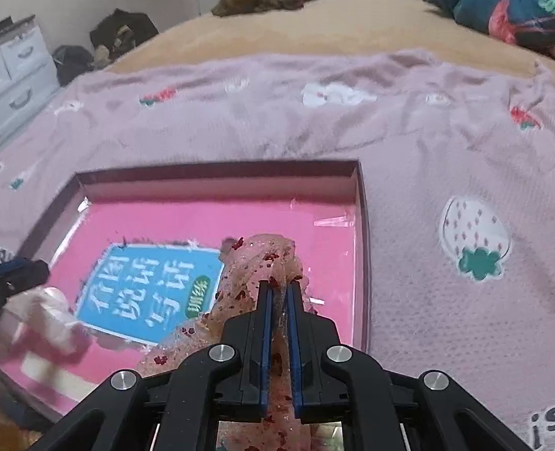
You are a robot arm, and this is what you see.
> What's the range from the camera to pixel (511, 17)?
Approximately 54.2 centimetres
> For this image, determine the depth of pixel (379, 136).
Approximately 30.7 centimetres
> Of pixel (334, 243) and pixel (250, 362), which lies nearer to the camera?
Pixel (250, 362)
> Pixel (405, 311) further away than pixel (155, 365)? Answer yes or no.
Yes
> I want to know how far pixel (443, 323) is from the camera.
Approximately 16.8 centimetres
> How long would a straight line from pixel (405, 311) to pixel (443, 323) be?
Approximately 2.7 centimetres
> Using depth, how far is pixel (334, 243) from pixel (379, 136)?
Approximately 14.5 centimetres
